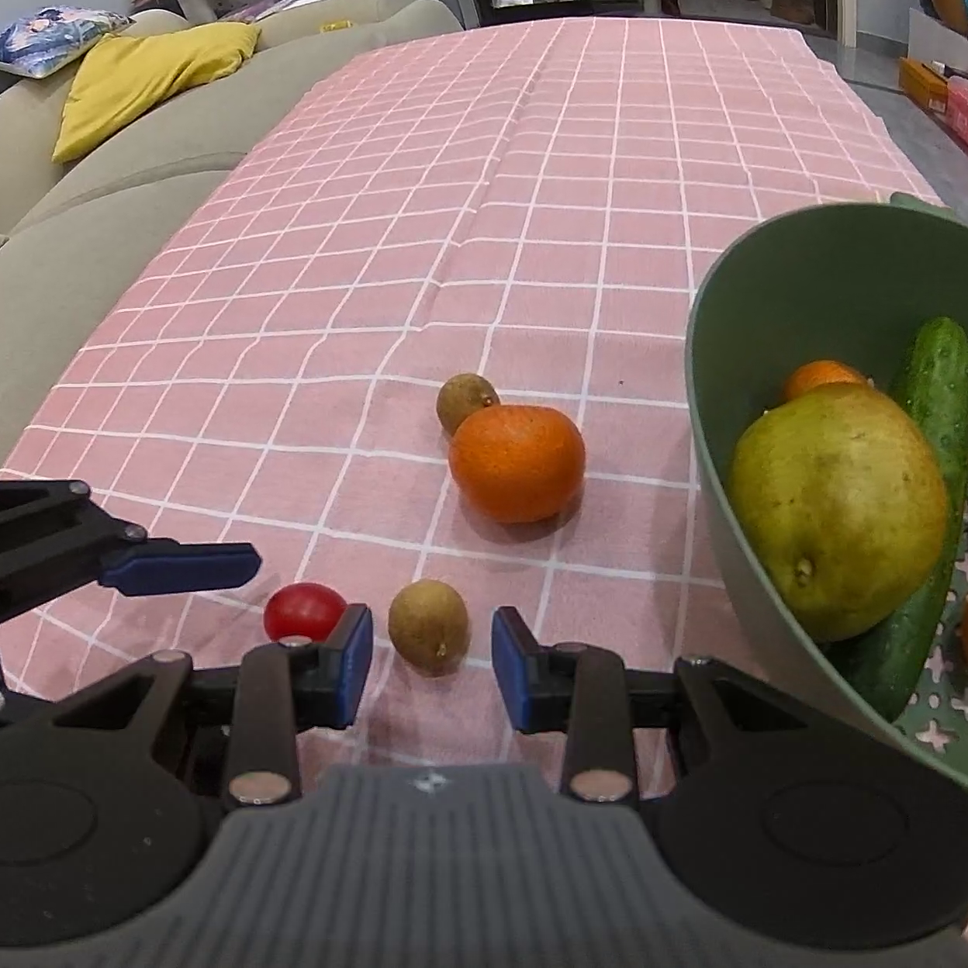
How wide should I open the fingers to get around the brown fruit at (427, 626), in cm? about 2.6 cm
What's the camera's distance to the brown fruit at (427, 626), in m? about 0.173 m
